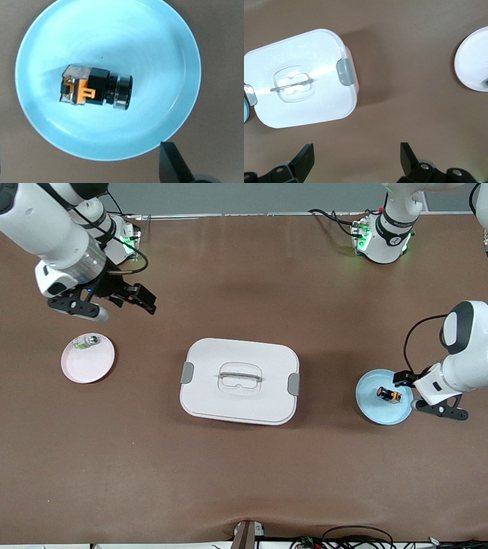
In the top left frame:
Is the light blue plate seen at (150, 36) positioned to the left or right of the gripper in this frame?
The light blue plate seen at (150, 36)? right.

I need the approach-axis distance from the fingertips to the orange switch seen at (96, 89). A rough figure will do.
Approx. 9cm.

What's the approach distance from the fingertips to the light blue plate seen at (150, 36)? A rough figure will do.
12cm forward.

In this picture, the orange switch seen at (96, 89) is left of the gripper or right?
Going by the photo, right.

